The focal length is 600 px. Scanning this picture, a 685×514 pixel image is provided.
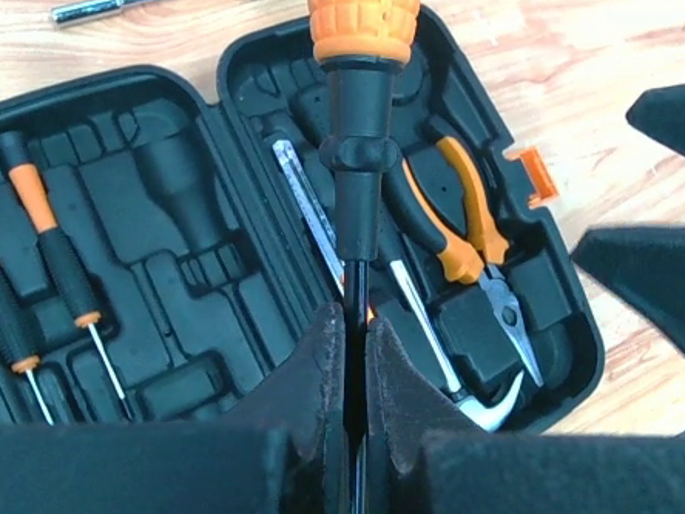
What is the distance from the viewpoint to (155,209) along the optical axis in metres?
0.299

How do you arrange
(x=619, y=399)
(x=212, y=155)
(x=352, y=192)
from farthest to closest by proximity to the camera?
(x=619, y=399) → (x=212, y=155) → (x=352, y=192)

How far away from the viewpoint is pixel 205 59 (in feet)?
1.108

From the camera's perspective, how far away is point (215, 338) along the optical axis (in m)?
0.285

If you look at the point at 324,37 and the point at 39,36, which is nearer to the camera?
the point at 324,37

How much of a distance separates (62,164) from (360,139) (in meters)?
0.210

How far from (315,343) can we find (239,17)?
282 millimetres

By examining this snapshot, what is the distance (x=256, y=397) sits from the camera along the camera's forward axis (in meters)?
0.093

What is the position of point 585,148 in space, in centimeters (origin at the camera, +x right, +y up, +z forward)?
(16.4, 7.3, 40.0)

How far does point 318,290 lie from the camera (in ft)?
0.969

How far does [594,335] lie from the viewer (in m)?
0.333

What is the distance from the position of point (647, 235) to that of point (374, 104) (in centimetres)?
7.4

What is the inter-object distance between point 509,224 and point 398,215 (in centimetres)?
6.5

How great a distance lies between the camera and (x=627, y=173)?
1.334 ft

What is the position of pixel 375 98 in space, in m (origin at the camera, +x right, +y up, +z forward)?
(0.007, 0.032, 0.122)

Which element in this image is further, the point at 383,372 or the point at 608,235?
the point at 608,235

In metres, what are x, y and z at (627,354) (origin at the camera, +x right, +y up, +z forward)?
(0.181, -0.062, 0.377)

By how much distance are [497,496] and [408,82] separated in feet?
1.114

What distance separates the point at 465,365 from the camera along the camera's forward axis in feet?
1.044

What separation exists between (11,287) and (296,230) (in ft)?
0.425

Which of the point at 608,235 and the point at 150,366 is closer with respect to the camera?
the point at 608,235

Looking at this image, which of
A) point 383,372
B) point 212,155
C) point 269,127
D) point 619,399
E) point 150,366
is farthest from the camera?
point 619,399

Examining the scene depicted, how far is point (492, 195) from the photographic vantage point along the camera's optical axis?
342 millimetres
